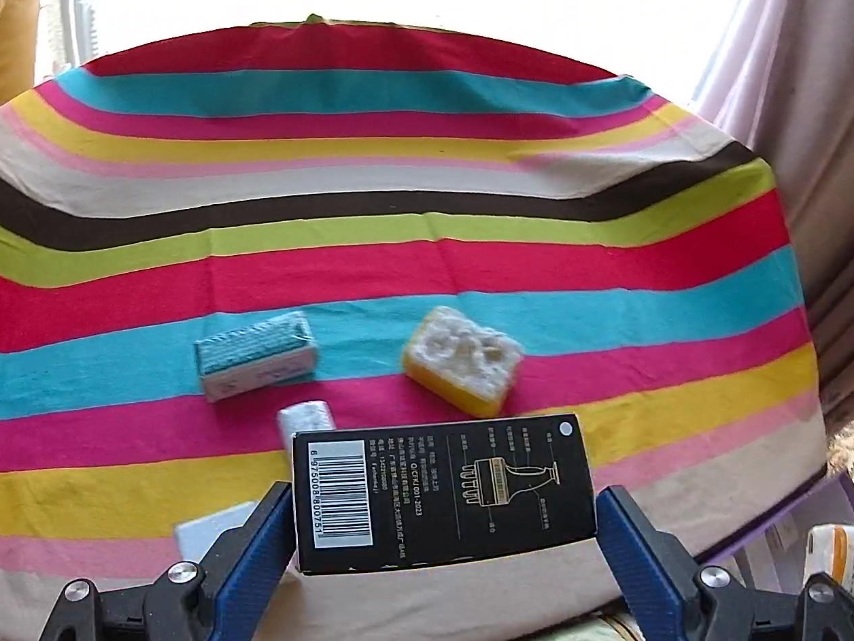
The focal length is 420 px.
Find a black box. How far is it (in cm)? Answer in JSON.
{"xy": [442, 495], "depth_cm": 10.4}
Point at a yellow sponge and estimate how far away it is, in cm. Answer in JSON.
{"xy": [462, 360], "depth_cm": 23.9}
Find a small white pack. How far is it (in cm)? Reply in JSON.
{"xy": [306, 416], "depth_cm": 20.2}
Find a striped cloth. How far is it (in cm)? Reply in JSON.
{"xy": [353, 127], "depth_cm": 44.0}
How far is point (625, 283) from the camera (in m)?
0.369
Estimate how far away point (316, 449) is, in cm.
10.3
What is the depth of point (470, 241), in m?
0.356
